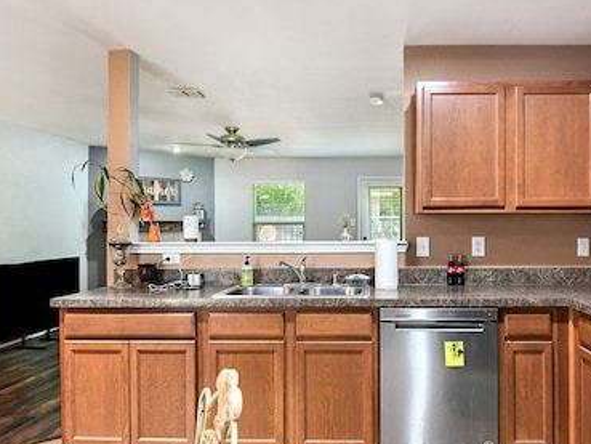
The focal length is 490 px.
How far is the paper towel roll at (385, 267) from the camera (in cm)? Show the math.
Edges: (386, 239), (386, 290)
Actual size ~ 30.7 cm
Apparent size = 290 - 239 = 51 px
Depth = focal length * actual size / apparent size = 490 * 30.7 / 51 = 295.0 cm
